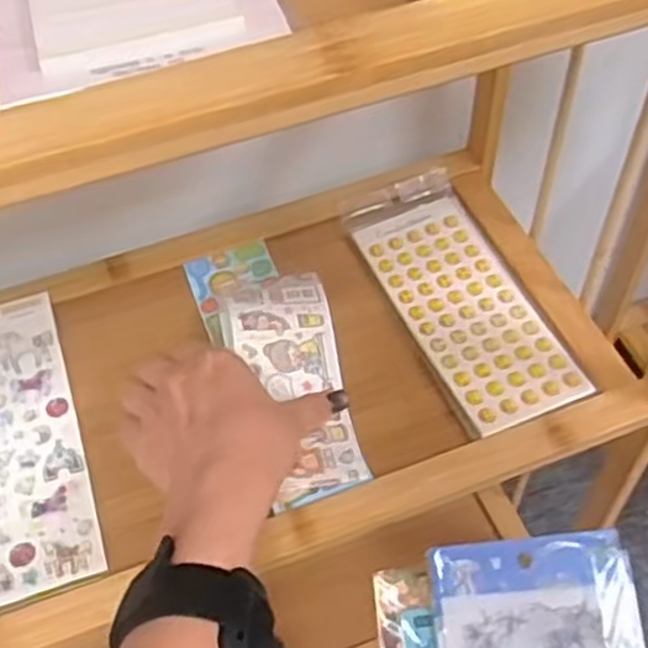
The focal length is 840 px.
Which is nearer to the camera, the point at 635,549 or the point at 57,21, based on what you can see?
the point at 57,21

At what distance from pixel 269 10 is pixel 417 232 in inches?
12.55

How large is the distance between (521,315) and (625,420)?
0.084 m

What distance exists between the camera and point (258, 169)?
589 mm

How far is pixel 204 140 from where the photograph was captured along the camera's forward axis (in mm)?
206

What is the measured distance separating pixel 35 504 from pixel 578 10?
14.13 inches

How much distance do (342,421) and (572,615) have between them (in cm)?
15.4

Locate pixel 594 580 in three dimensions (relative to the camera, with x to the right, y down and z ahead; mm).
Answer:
(140, 133, 447)

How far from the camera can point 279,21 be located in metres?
0.232

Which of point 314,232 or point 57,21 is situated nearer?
point 57,21

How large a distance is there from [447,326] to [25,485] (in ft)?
0.836

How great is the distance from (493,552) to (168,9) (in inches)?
12.75

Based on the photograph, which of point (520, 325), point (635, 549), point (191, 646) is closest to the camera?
point (191, 646)

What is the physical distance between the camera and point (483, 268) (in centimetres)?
52.5

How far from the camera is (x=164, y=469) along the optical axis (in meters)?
0.391

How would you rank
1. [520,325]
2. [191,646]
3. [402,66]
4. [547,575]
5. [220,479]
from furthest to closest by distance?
[520,325]
[547,575]
[220,479]
[191,646]
[402,66]

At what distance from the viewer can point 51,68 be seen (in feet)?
0.729

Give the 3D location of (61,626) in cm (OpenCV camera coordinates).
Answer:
(-12.6, 14.4, 40.0)

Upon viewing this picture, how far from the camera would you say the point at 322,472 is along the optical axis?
44.5 centimetres

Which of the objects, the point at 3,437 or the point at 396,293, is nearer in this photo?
the point at 3,437

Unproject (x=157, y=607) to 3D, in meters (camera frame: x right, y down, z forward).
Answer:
(-0.060, 0.101, 0.301)

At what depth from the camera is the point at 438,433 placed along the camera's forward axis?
460mm

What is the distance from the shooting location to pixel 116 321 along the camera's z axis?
0.511 metres
